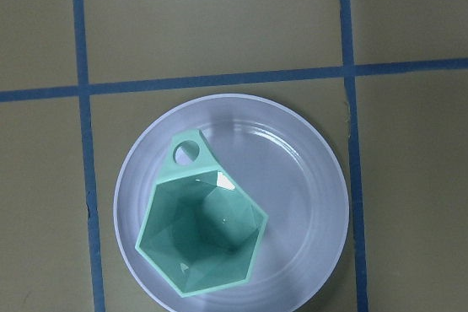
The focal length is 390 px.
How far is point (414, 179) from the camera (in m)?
0.354
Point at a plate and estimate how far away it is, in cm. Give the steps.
Location: (276, 156)
Edge pixels: (113, 210), (348, 210)
Span in pixels = 348 − 113 = 235 px
Physical span ≈ 20.1 cm
Distance = focal length × physical span ÷ span in pixels = 390 × 20.1 ÷ 235 = 33.4 cm
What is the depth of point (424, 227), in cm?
35.5
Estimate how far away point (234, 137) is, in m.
0.347
